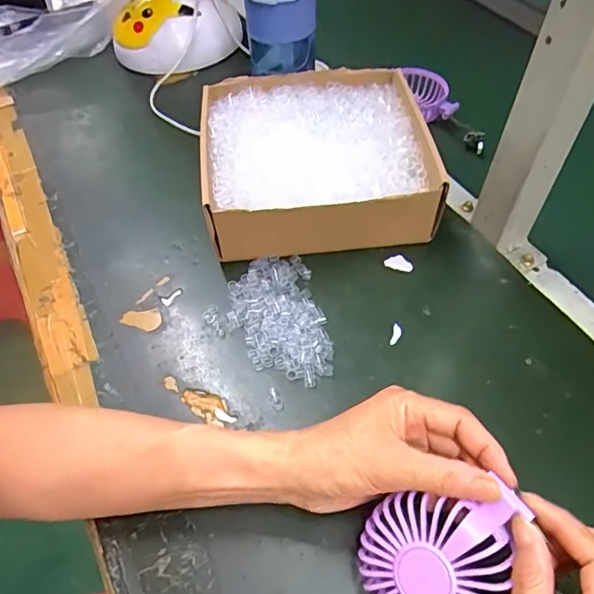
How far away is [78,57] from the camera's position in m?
0.714

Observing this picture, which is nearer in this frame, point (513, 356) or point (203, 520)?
point (203, 520)

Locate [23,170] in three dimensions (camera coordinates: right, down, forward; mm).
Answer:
(-300, -139, 574)

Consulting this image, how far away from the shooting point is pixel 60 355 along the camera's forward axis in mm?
430

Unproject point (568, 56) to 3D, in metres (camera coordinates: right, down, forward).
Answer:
(0.187, -0.166, 0.361)

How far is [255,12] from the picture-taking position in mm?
524

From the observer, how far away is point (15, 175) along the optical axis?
22.41 inches

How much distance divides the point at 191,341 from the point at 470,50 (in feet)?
4.259

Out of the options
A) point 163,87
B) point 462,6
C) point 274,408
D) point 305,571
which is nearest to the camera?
point 305,571

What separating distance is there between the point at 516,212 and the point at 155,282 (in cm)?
32.7

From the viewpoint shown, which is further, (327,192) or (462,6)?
(462,6)

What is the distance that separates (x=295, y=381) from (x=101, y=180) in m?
0.331

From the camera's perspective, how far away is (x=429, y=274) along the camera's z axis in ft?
1.557

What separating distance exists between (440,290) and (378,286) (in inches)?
2.14

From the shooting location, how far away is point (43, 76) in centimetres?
68.8

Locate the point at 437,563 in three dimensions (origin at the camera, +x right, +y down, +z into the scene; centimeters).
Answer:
(7.4, 14.1, 27.6)

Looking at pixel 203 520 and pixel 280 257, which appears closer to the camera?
pixel 203 520

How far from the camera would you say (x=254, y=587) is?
328 millimetres

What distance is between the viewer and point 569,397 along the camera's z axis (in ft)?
1.296

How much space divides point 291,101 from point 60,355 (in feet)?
1.088

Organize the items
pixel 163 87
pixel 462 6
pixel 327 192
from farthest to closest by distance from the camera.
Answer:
pixel 462 6, pixel 163 87, pixel 327 192

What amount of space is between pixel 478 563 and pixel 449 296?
23.6 centimetres

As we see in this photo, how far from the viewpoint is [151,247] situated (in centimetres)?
50.4
